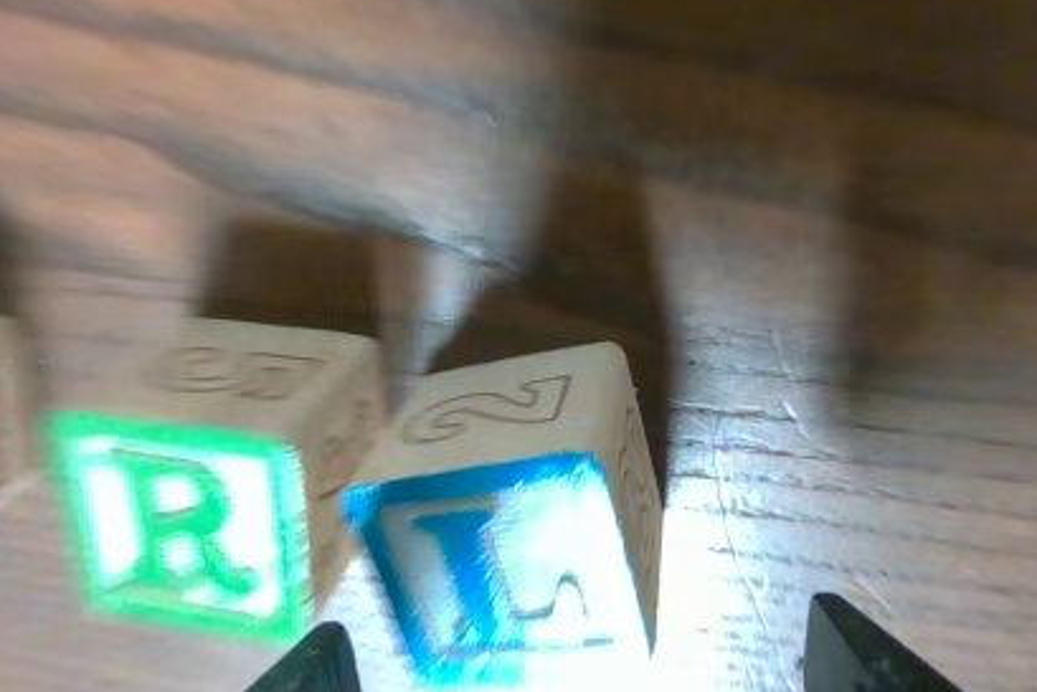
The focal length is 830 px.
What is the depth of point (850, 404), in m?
0.11
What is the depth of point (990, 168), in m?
0.10
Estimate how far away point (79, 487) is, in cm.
9.7
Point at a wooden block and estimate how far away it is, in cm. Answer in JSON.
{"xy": [206, 452], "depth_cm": 9.2}
